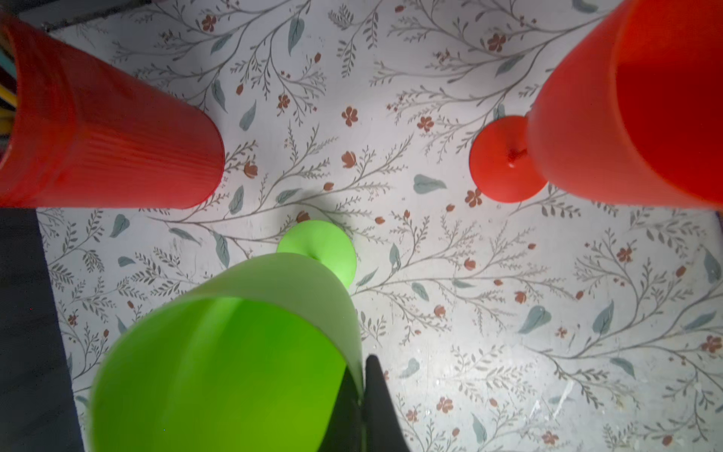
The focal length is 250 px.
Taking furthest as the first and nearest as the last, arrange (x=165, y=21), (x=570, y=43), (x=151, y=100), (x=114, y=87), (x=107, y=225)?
(x=107, y=225) > (x=165, y=21) > (x=570, y=43) > (x=151, y=100) > (x=114, y=87)

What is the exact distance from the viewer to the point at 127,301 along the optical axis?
30.0 cm

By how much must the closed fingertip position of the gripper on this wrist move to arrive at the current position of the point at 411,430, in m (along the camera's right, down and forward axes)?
(0.053, 0.152, 0.175)

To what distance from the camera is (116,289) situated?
300 millimetres

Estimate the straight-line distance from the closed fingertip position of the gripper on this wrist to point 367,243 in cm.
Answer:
17.0

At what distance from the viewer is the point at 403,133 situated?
24.7 centimetres

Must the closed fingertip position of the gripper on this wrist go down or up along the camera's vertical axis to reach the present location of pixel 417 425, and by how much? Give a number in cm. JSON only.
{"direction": "down", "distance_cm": 14.7}

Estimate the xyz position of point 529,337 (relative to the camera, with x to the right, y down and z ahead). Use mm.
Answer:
(164, 102, 248)

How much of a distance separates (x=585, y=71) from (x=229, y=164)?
0.29 m

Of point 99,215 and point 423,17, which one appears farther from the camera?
point 99,215

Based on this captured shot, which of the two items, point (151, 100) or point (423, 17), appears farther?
point (423, 17)

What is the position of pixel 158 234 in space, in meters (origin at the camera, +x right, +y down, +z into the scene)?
(-0.232, 0.009, 0.288)

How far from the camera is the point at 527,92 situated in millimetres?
231

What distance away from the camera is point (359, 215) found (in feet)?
0.85

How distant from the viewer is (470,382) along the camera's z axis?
25.8 cm

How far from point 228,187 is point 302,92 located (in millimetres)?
122

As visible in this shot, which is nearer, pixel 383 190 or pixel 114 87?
pixel 114 87

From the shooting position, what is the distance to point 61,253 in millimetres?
306

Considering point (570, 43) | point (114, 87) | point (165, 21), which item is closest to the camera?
point (114, 87)

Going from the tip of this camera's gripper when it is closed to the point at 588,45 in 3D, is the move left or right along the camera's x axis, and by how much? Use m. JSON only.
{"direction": "right", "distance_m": 0.085}

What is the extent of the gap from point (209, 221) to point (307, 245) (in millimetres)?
132

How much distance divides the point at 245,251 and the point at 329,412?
20.3 centimetres

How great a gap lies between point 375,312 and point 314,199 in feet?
0.42

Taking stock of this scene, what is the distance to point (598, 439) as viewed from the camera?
247mm

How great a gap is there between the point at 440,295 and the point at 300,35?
280 millimetres

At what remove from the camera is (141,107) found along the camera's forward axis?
183 millimetres

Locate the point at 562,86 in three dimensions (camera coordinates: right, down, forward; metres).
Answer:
(0.085, -0.055, 0.107)
